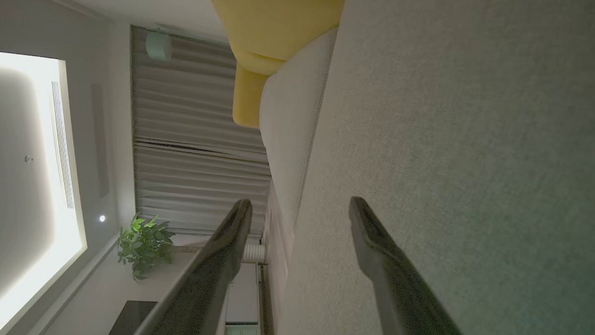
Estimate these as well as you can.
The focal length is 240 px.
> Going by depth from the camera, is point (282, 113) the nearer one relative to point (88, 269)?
yes
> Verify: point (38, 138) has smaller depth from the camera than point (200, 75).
yes
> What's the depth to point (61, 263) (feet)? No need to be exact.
about 8 feet
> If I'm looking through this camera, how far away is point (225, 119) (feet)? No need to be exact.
about 12 feet
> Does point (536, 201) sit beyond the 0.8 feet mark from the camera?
no
